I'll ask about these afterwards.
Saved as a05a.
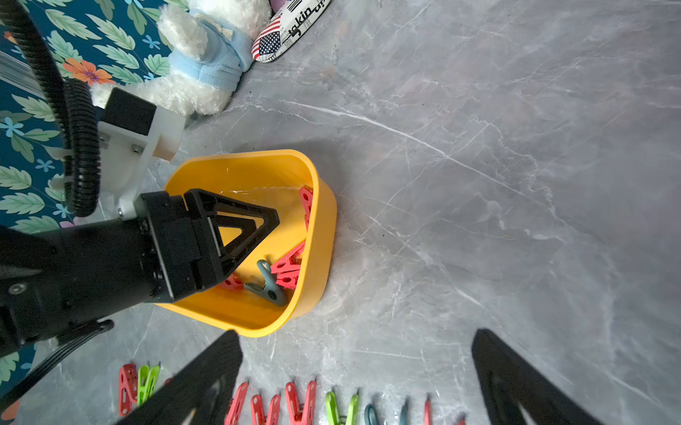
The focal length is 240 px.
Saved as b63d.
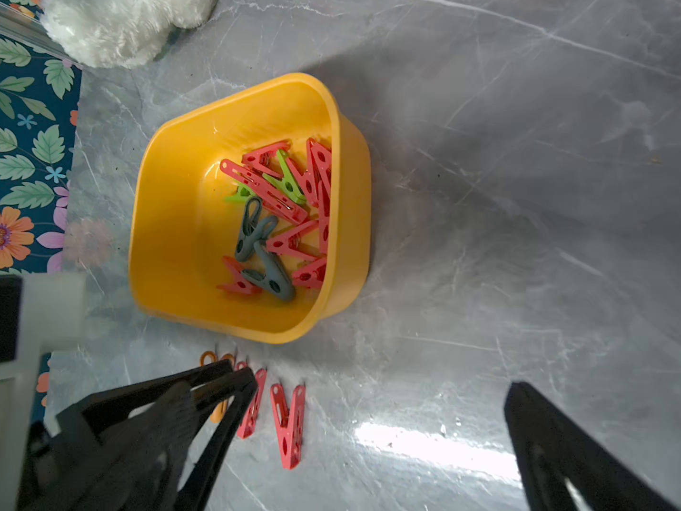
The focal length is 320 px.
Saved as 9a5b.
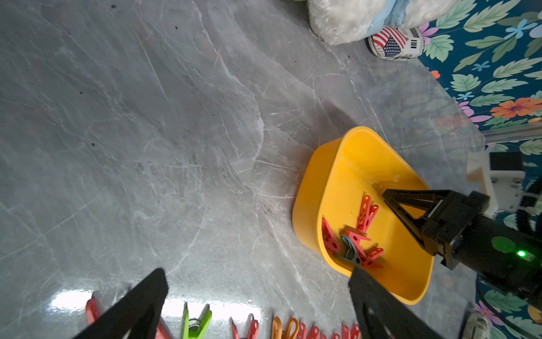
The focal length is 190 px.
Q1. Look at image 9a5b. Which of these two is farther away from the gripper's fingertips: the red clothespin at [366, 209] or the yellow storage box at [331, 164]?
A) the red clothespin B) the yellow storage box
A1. A

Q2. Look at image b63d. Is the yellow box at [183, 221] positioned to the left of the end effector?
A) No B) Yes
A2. B

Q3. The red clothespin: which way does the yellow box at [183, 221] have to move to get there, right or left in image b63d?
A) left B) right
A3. B

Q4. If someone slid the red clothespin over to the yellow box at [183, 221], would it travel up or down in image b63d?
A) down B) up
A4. B

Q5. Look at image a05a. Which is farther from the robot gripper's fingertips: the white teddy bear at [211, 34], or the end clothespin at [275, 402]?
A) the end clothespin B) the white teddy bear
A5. B

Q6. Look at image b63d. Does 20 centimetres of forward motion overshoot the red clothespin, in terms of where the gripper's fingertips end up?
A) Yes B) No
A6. A

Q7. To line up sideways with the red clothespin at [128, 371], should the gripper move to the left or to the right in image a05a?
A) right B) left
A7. B

